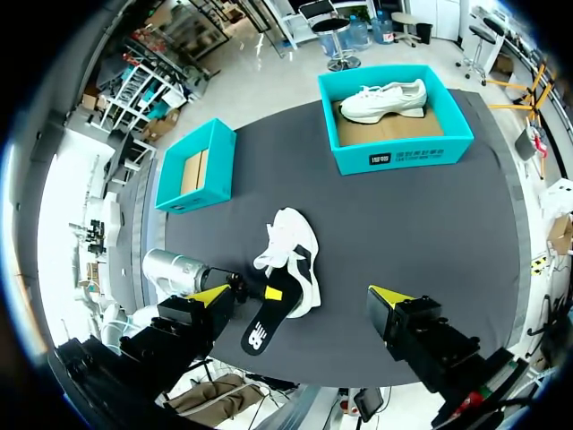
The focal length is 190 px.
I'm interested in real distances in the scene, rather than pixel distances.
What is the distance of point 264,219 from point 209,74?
381.5 cm

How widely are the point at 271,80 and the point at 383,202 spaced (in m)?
2.259

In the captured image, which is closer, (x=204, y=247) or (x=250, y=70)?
(x=204, y=247)

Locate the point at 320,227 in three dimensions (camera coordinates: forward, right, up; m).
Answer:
(0.519, 0.054, -0.020)

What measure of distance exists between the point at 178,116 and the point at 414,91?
378.8 centimetres

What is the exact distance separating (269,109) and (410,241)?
1.896 m

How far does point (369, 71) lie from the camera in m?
0.410

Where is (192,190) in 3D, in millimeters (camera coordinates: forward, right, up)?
(743, -485, 136)

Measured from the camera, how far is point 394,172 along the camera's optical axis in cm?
46.7

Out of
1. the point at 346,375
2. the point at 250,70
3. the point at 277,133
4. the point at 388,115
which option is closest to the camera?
the point at 346,375

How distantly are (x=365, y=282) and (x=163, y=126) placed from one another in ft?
12.777

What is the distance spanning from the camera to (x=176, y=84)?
81.13 inches

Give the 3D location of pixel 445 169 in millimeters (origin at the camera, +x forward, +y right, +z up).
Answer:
(411, 418, 147)

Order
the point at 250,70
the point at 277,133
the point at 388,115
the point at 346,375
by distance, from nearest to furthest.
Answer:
1. the point at 346,375
2. the point at 388,115
3. the point at 277,133
4. the point at 250,70

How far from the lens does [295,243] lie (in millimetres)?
469

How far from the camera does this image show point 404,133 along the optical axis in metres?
0.466

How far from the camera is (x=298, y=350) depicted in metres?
0.476

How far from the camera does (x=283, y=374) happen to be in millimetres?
475

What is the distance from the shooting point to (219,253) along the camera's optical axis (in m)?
0.635

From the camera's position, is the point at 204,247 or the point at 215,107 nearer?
the point at 204,247

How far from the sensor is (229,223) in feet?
2.091

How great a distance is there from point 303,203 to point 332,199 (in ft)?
0.279
